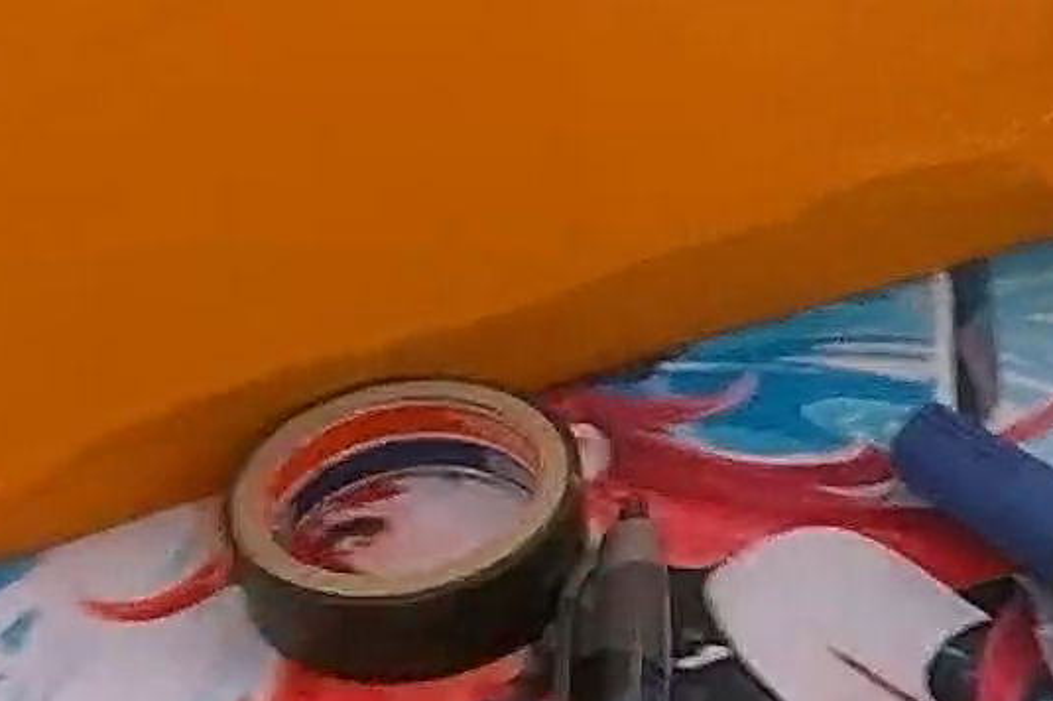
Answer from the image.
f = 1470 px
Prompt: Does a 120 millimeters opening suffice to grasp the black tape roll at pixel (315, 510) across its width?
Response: Yes.

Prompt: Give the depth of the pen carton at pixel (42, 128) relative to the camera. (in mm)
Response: About 198 millimeters from the camera.

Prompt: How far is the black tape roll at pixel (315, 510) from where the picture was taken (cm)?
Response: It's roughly 23.8 centimeters from the lens.

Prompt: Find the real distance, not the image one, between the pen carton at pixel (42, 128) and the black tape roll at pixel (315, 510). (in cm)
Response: roughly 7.7 centimeters

